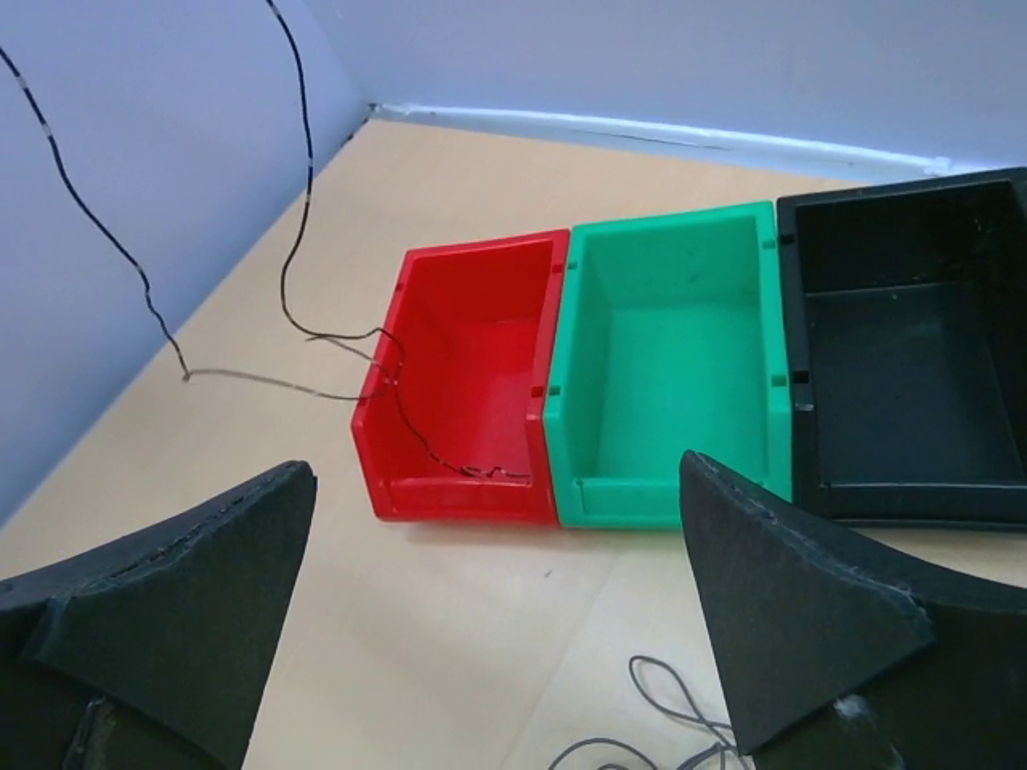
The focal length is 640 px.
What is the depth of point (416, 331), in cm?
42.9
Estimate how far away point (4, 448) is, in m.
0.586
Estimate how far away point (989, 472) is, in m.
0.315
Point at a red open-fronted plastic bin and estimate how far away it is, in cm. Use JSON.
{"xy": [475, 305], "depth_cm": 46.4}
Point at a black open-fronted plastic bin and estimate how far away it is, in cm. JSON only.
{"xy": [904, 276], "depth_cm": 37.7}
